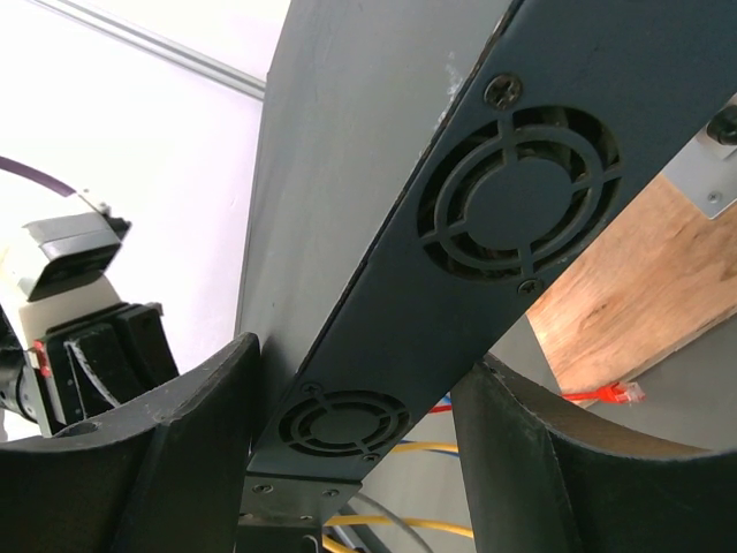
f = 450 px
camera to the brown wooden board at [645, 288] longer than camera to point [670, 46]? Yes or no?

Yes

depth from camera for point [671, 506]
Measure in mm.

47 mm

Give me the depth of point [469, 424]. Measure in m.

0.120 m

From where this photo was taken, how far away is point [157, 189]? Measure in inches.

33.7 in

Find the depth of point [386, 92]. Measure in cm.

9.6 cm

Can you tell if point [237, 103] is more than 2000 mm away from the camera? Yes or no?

No

